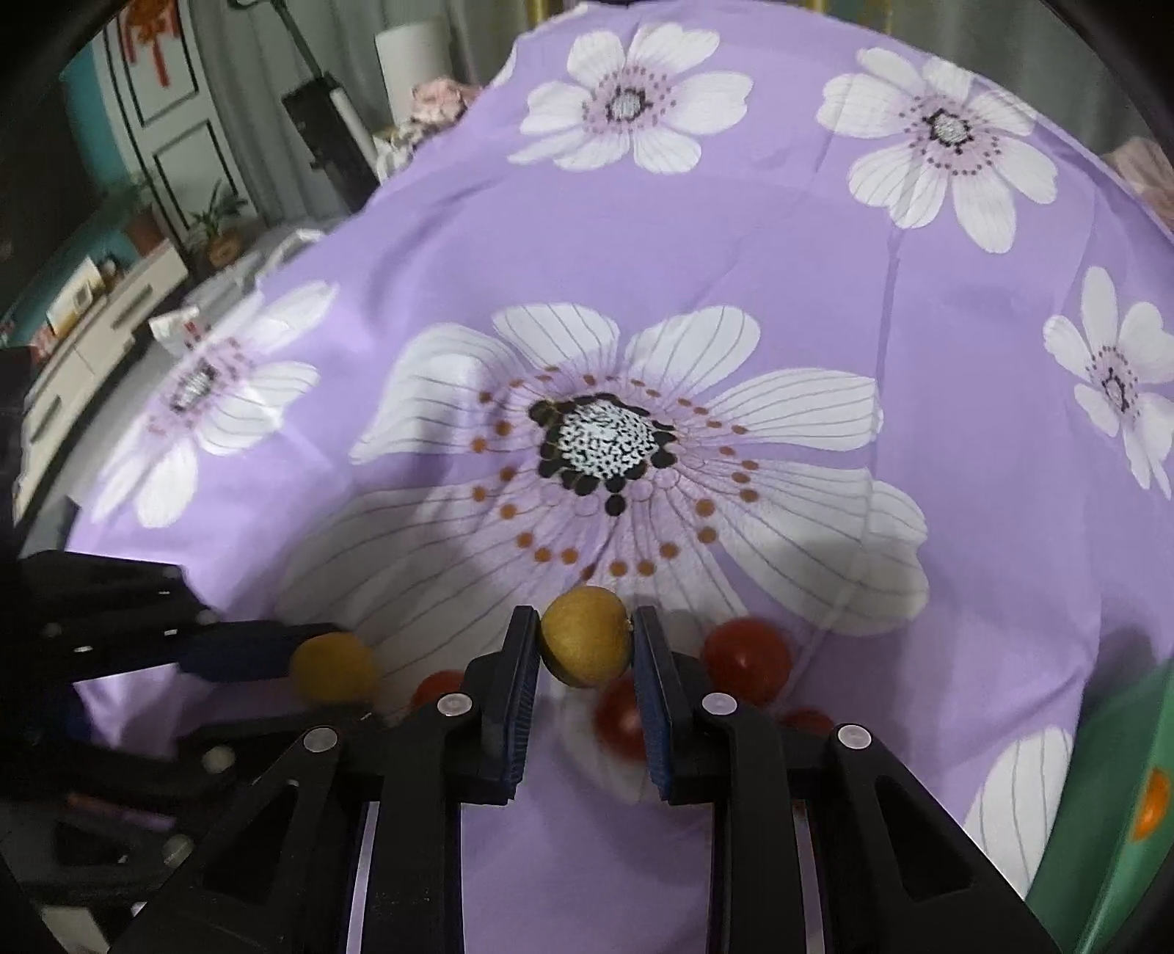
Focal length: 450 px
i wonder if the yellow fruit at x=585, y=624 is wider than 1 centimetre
Yes.
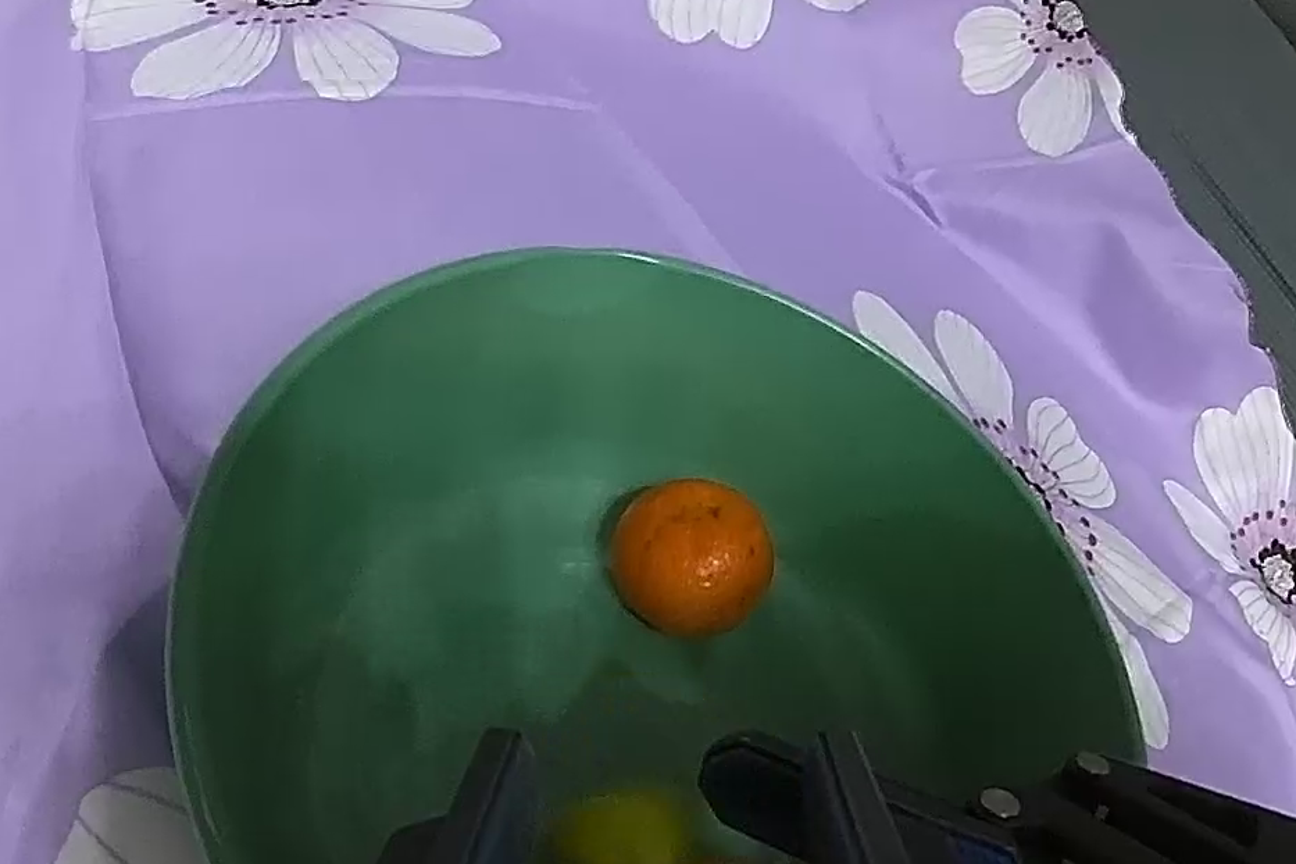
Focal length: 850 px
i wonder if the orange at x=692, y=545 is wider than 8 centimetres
No.
